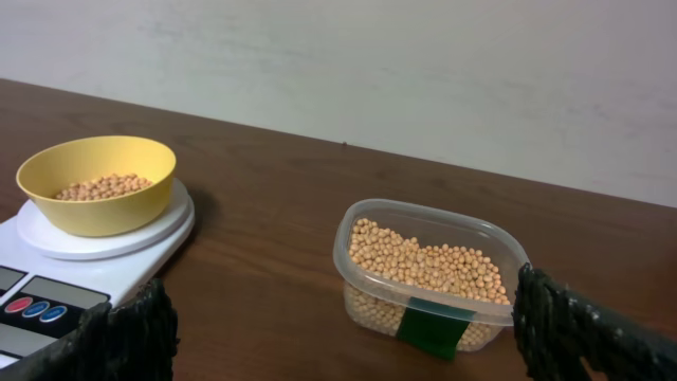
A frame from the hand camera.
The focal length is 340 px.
- Quick one: depth of point (x=371, y=328)?
- Around 28.7 cm
- Which one's further back, point (x=453, y=315) or point (x=544, y=146)?
- Point (x=544, y=146)
- Looking at this photo, what's the depth of point (x=79, y=252)?
- Around 27.8 cm
- How far away does point (x=497, y=183) sit from the point where this was shot?
- Around 57.4 cm
- Can you tell how far point (x=626, y=276) is from the camera?
- Around 40.4 cm
- Any idea how far point (x=544, y=146) is from point (x=626, y=276)?
- Around 24.2 cm
